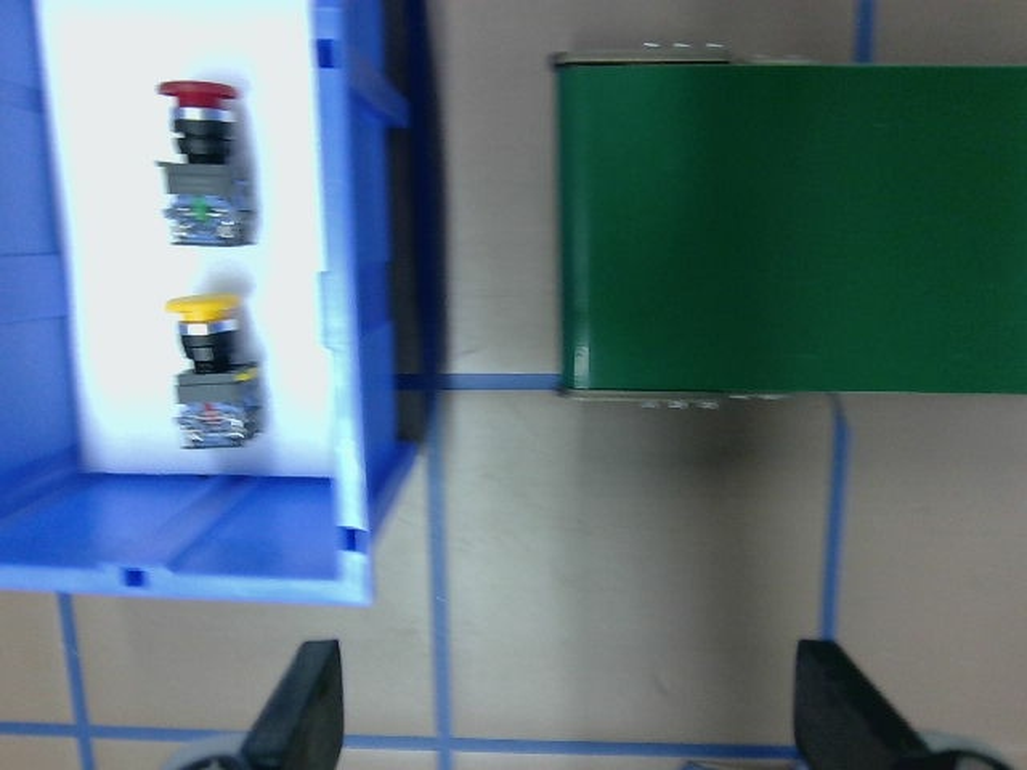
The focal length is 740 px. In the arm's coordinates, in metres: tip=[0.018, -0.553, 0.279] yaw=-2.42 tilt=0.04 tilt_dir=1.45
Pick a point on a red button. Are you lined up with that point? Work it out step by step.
Red button: at (201, 161)
Going straight down, the gripper lands at: (557, 416)
Gap right in the image ≈ -0.173 m
Gap up in the image ≈ 0.141 m
Image right, in the arm's axes = (cos(yaw), sin(yaw)) = (cos(-2.42), sin(-2.42)) = (-0.751, -0.661)
Image up, in the arm's axes = (-sin(yaw), cos(yaw)) = (0.661, -0.751)
Move = gap right × image right + gap up × image up = -0.173 × (-0.751, -0.661) + 0.141 × (0.661, -0.751) = (0.223, 0.008) m
Target = tip + move = (0.018, -0.553) + (0.223, 0.008) = (0.241, -0.545) m
Length of the move = √(0.223² + 0.008²) = 0.223 m
Lined up (within 0.02 m)? 0.223 ≥ 0.02, so no
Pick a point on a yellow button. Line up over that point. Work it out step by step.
Yellow button: at (211, 361)
Going straight down, the gripper lands at: (557, 416)
Gap right in the image ≈ -0.179 m
Gap up in the image ≈ 0.042 m
Image right, in the arm's axes = (cos(yaw), sin(yaw)) = (cos(-2.42), sin(-2.42)) = (-0.751, -0.661)
Image up, in the arm's axes = (-sin(yaw), cos(yaw)) = (0.661, -0.751)
Move = gap right × image right + gap up × image up = -0.179 × (-0.751, -0.661) + 0.042 × (0.661, -0.751) = (0.162, 0.087) m
Target = tip + move = (0.018, -0.553) + (0.162, 0.087) = (0.180, -0.466) m
Length of the move = √(0.162² + 0.087²) = 0.184 m
Lined up already (within 0.02 m)? 0.184 ≥ 0.02, so no
